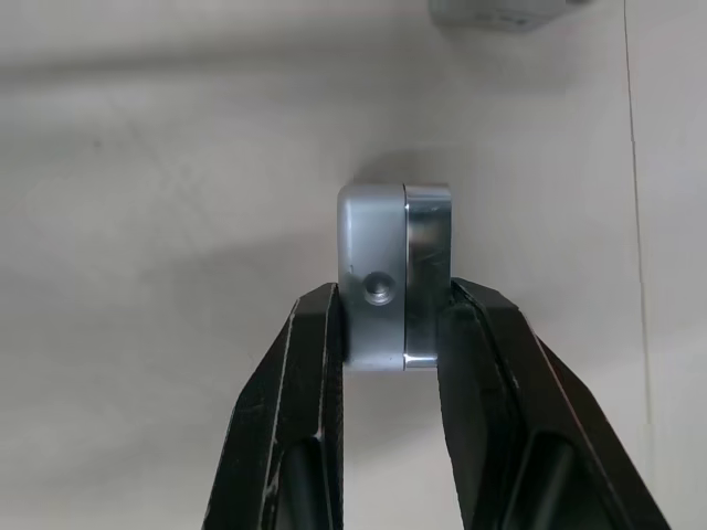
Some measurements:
Along the viewing direction, how far away is the point at (297, 326) in mm? Reply in plain English.
The camera is 76 millimetres from the point at (297, 326).
Tell me how far it is between the point at (412, 322) and the point at (203, 131). I need it in mm. Reply in plain English.
About 71 millimetres.
Give me the depth of the point at (412, 322). I need it in mm. Reply in plain English.
92 millimetres from the camera.
What distance is the point at (257, 396) from the camera at in mm? Reply in plain English.
64 millimetres.
Depth of the point at (160, 353) from the viewer in mm? Reply in plain English.
114 millimetres.
